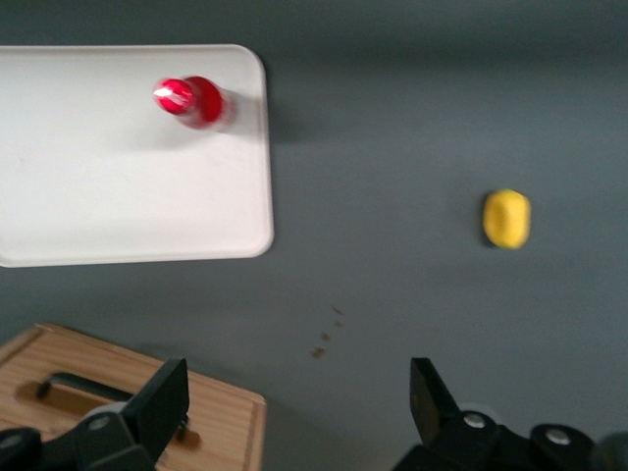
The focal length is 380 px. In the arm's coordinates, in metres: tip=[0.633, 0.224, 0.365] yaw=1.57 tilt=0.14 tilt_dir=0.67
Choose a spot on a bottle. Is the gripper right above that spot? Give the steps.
Bottle: at (199, 103)
Spot straight below the gripper: (288, 212)
Offset right in the picture ≈ -0.073 m
Offset up in the picture ≈ 0.125 m
Picture right, in the arm's axes = (cos(yaw), sin(yaw)) = (cos(1.57), sin(1.57)) = (0.001, 1.000)
Picture up, in the arm's axes = (-sin(yaw), cos(yaw)) = (-1.000, 0.001)
Move = offset right × picture right + offset up × picture up = -0.073 × (0.001, 1.000) + 0.125 × (-1.000, 0.001) = (-0.125, -0.073) m
Target = tip + move = (0.633, 0.224) + (-0.125, -0.073) = (0.508, 0.151) m
Distance to move = √((-0.125)² + (-0.073)²) = 0.145 m
Lined up (within 0.02 m)? 0.145 ≥ 0.02, so no
